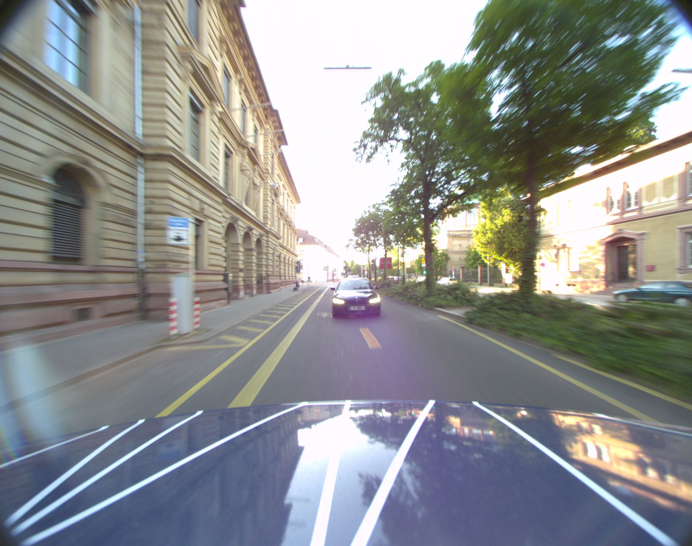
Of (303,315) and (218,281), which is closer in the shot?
(303,315)

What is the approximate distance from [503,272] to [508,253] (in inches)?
176

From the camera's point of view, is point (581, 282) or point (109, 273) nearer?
point (109, 273)

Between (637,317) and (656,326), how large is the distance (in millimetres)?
272

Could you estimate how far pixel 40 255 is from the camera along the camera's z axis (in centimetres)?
554

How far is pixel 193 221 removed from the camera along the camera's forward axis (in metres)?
10.5

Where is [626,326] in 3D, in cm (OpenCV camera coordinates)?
(528, 101, 458)

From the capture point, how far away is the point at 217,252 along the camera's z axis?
1206 centimetres

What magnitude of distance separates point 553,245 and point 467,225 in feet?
90.8

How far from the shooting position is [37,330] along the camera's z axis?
5343 millimetres

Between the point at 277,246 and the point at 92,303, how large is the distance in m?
19.5

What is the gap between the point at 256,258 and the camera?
21.1 metres

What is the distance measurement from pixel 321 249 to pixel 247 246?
59466mm

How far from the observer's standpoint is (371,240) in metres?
29.0

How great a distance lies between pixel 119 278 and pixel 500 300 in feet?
38.0

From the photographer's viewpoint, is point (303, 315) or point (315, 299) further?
point (315, 299)

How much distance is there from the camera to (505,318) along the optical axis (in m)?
6.53

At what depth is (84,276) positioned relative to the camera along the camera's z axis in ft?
22.4

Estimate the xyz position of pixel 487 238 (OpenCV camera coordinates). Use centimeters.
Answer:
(1660, -402, 2894)

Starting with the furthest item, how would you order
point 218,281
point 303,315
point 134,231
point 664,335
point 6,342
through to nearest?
point 218,281
point 303,315
point 134,231
point 6,342
point 664,335

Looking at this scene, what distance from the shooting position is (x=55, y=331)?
574 centimetres

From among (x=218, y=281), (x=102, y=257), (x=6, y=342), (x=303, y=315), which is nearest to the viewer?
(x=6, y=342)

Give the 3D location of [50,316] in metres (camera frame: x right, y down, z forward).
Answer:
(-6.62, 0.99, 5.61)
